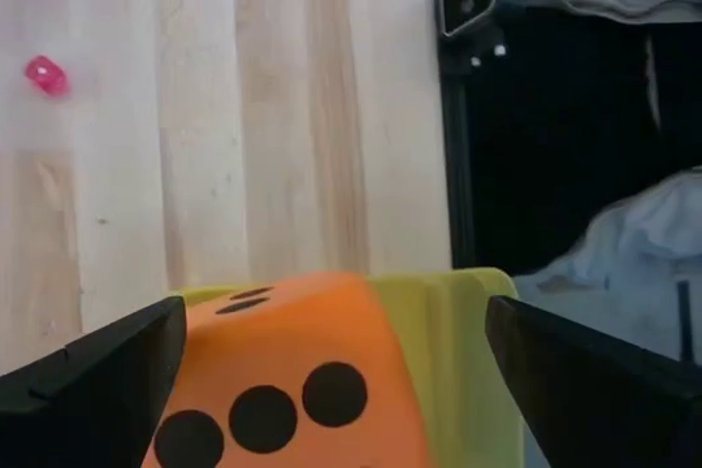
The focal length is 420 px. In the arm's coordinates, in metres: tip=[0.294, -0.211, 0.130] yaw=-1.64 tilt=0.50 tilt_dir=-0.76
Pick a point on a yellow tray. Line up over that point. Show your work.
Yellow tray: at (460, 434)
Spot straight below the gripper: (239, 277)
Error right in the picture: about 0.138 m
Error up in the picture: about -0.102 m
Picture right, in the arm's axes = (cos(yaw), sin(yaw)) = (cos(-1.64), sin(-1.64)) = (-0.069, -0.998)
Picture up, in the arm's axes = (-sin(yaw), cos(yaw)) = (0.998, -0.069)
Move = error right * picture right + error up * picture up = 0.138 * (-0.069, -0.998) + (-0.102) * (0.998, -0.069) = (-0.111, -0.131) m
Goal = tip + move = (0.294, -0.211) + (-0.111, -0.131) = (0.183, -0.342) m
Distance to move = sqrt((-0.111)^2 + (-0.131)^2) = 0.172 m
Lined up before moving (within 0.02 m)? 0.172 >= 0.02, so no
